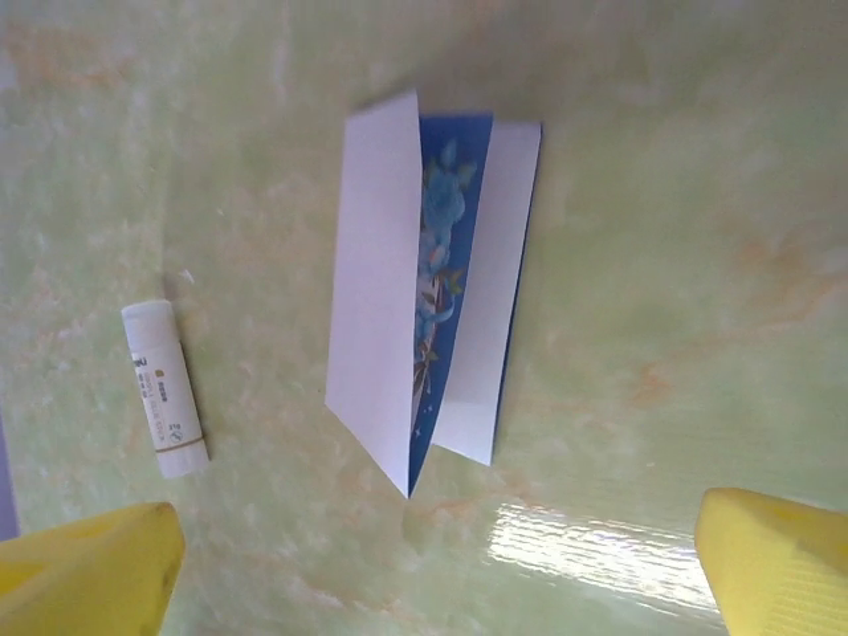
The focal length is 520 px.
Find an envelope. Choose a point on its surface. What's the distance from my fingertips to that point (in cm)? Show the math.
Where the fingertips would meet: at (437, 521), depth ≈ 9.3 cm
Envelope: at (437, 186), depth ≈ 17.2 cm
Ahead = object depth − fingertip depth = 17.2 − 9.3 = 7.9 cm
Right of the fingertips ≈ 0.2 cm
Down from the fingertips ≈ -8.1 cm
Distance = √(ahead² + right² + down²) = √(7.9² + 0.2² + (-8.1)²) = 11.3 cm
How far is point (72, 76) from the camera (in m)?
0.33
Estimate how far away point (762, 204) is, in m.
0.14
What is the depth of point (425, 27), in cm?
19.2
